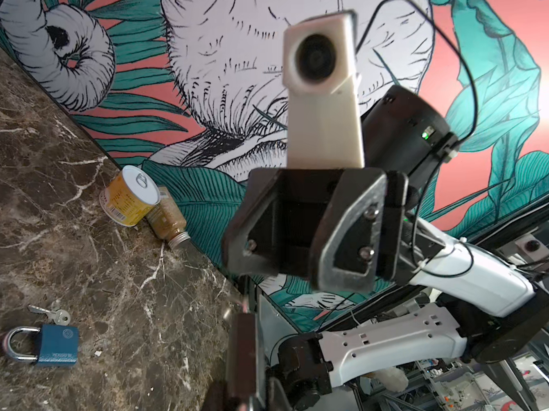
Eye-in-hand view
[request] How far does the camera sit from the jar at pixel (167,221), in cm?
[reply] 50.6 cm
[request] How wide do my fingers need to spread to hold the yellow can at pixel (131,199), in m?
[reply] 0.092 m
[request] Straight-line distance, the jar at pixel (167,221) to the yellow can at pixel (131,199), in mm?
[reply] 84 mm
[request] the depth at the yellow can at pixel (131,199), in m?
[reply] 0.435 m
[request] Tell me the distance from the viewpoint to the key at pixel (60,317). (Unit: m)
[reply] 0.302 m
